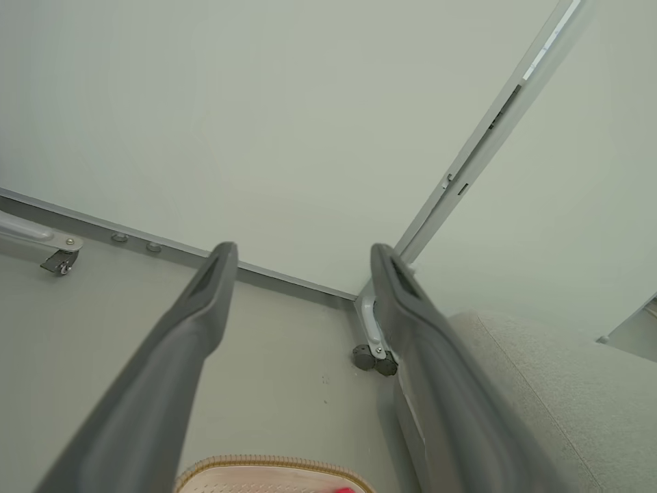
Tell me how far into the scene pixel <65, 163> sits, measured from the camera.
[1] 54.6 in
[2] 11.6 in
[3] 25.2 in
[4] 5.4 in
[3]
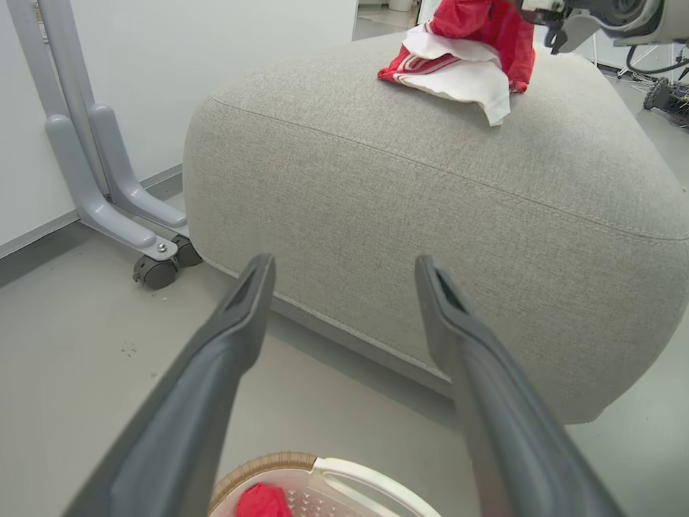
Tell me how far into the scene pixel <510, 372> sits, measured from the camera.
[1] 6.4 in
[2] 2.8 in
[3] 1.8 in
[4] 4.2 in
[2]
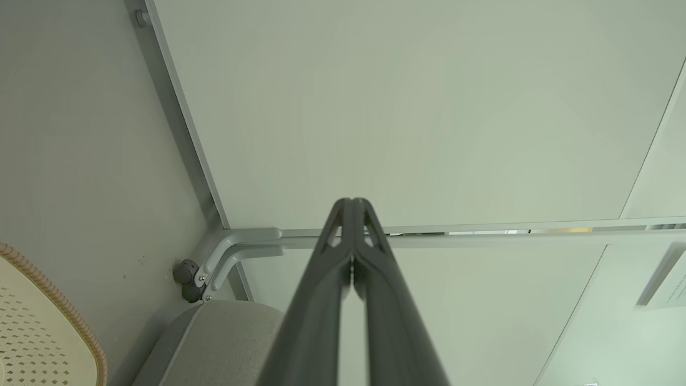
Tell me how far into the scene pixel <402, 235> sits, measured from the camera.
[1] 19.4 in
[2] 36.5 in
[2]
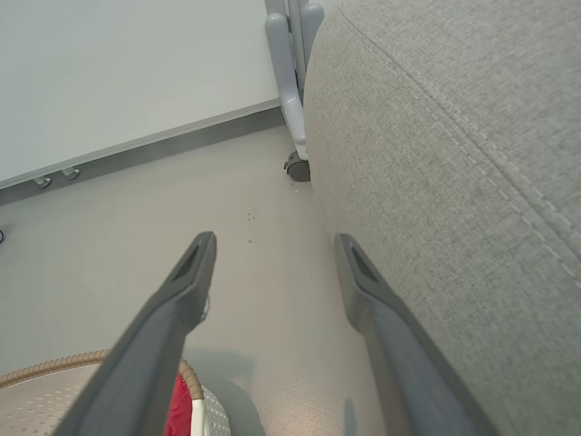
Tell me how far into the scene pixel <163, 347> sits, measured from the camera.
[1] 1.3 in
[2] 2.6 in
[2]
